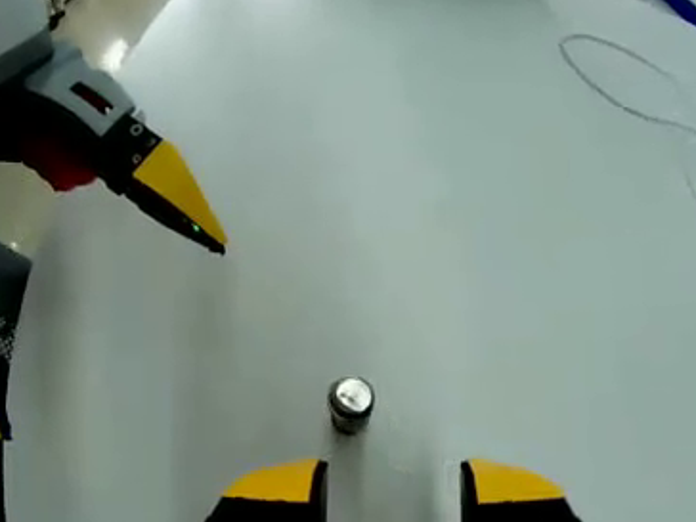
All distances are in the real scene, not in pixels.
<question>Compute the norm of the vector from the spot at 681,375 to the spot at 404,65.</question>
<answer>303mm</answer>
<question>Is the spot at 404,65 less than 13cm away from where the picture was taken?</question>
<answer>No</answer>
